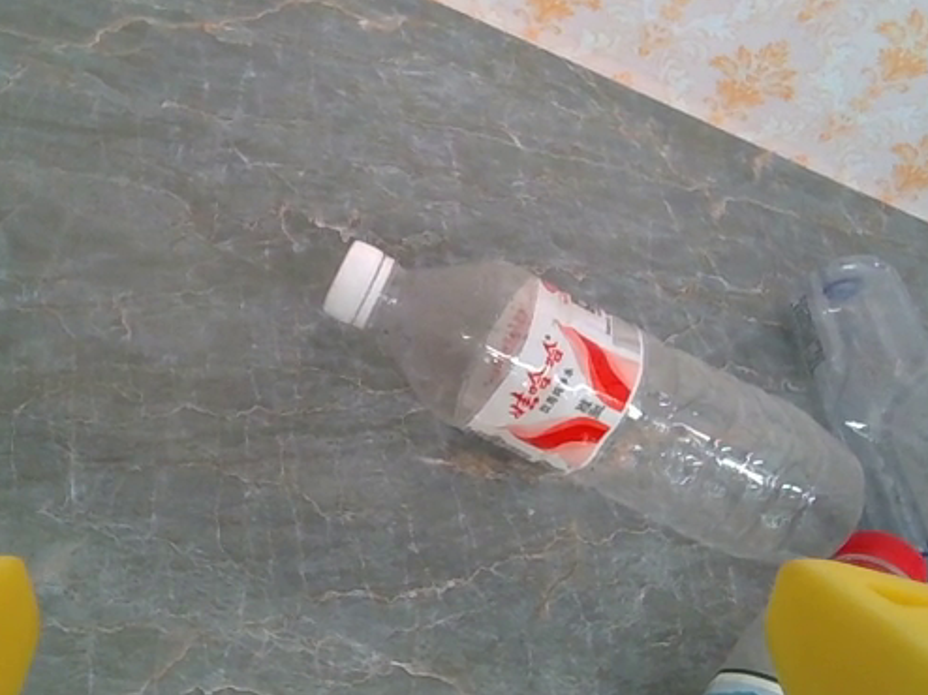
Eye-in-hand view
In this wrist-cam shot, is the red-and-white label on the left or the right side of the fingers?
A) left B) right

B

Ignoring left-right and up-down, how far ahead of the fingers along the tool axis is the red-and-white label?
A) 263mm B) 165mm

B

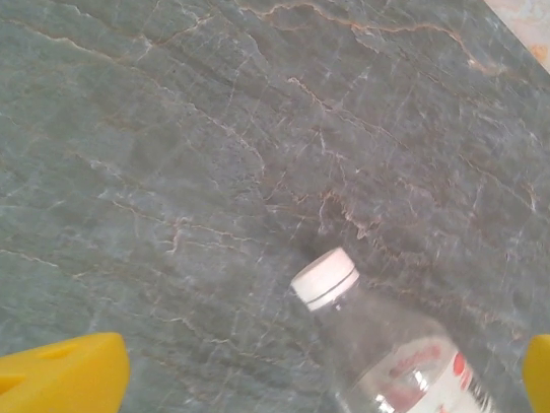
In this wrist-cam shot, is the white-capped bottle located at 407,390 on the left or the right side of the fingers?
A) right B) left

A

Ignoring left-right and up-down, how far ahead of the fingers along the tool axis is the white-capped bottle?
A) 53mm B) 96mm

A

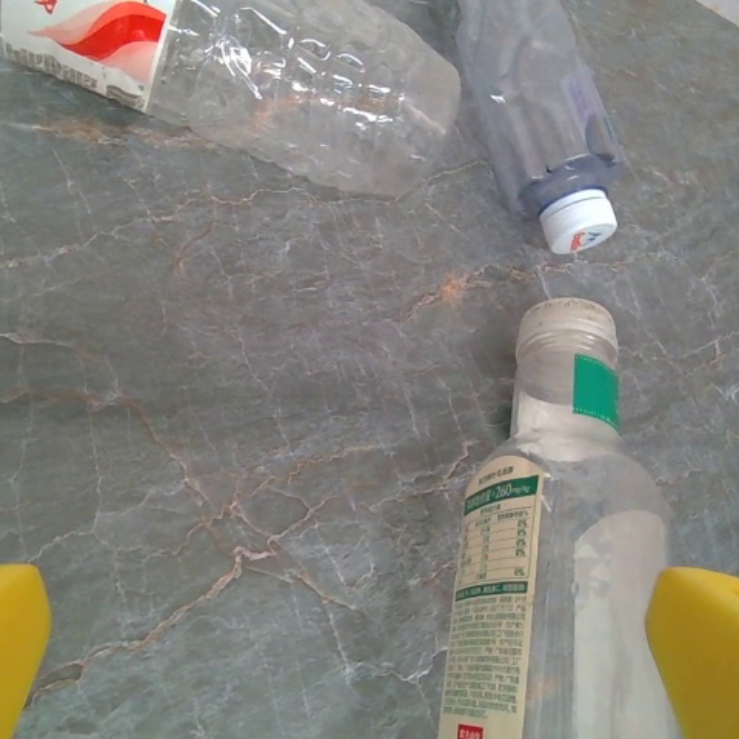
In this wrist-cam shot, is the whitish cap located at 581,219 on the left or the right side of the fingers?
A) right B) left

A

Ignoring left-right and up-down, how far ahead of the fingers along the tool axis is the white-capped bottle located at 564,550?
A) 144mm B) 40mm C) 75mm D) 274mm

C

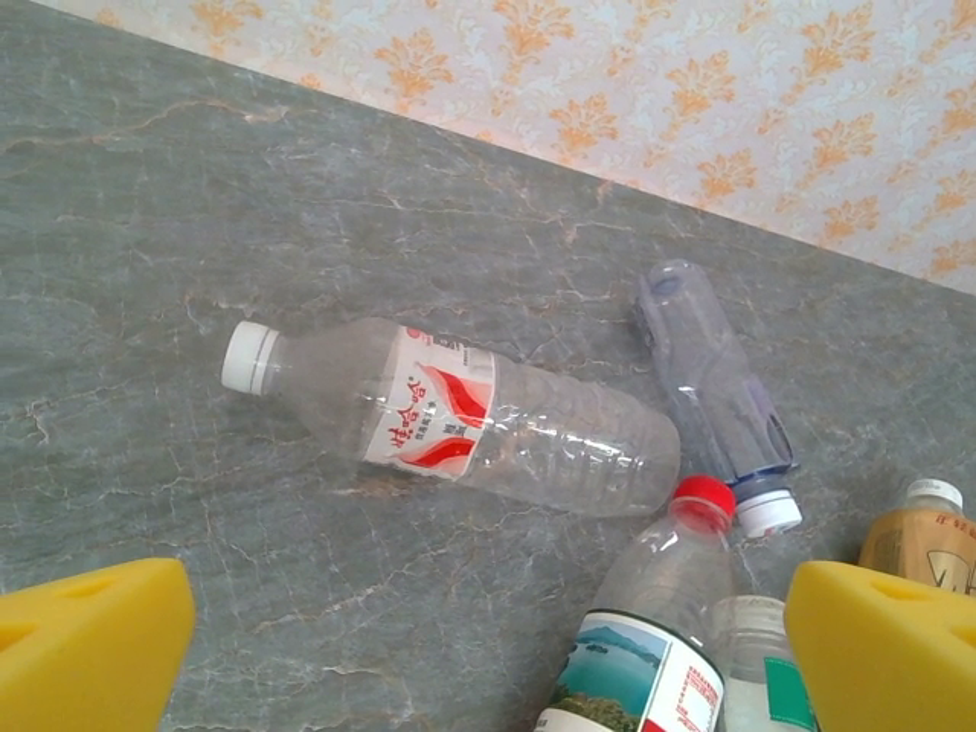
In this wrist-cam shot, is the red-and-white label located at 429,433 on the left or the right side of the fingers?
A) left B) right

A

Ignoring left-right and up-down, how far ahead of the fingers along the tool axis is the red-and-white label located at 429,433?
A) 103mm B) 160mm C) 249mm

B

